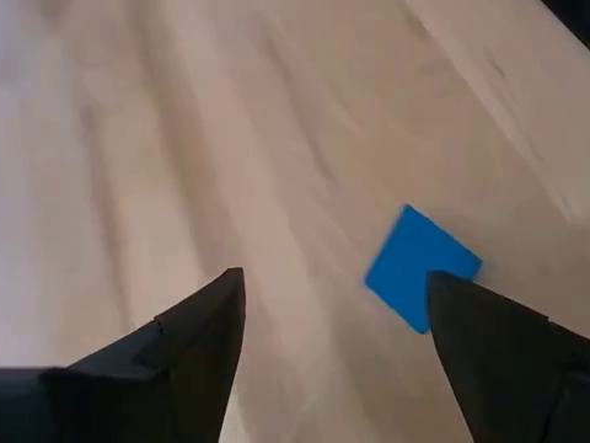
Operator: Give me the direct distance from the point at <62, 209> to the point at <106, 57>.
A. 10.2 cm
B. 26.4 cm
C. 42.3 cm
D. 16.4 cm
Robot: A
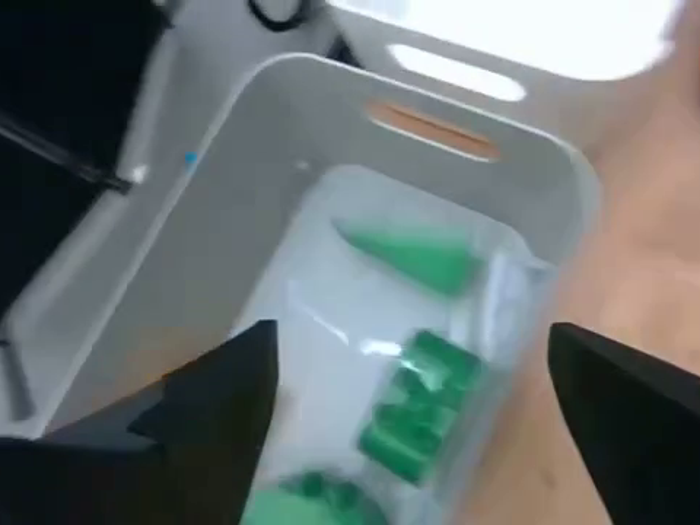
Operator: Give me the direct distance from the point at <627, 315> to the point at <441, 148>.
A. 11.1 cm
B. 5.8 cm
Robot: A
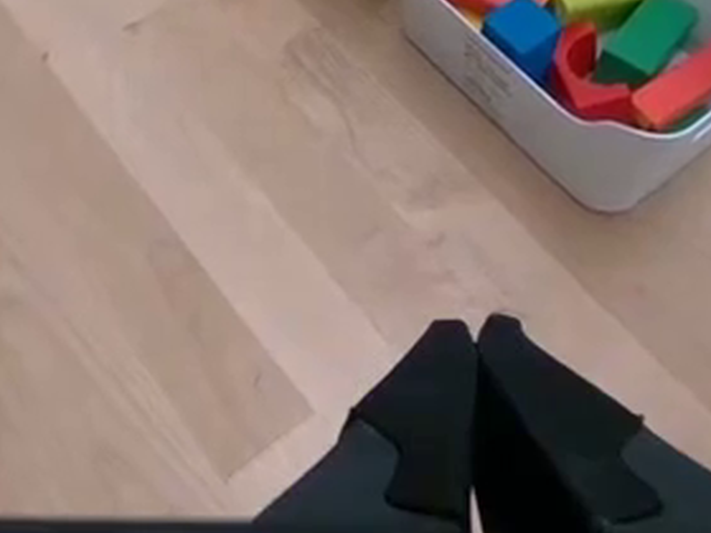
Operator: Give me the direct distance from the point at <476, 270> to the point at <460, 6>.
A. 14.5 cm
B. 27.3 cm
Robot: A
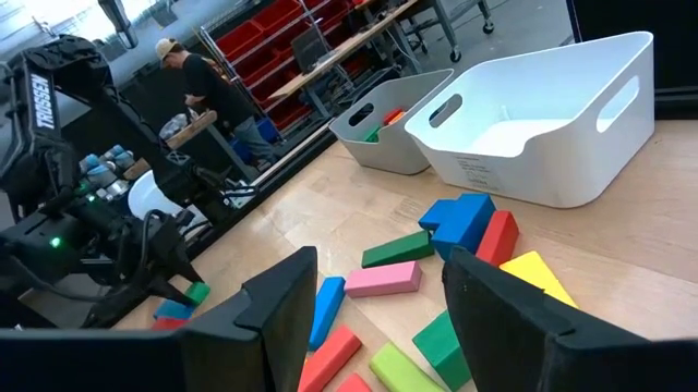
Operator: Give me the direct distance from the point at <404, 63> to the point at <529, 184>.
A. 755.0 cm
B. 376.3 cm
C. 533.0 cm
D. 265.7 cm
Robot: B
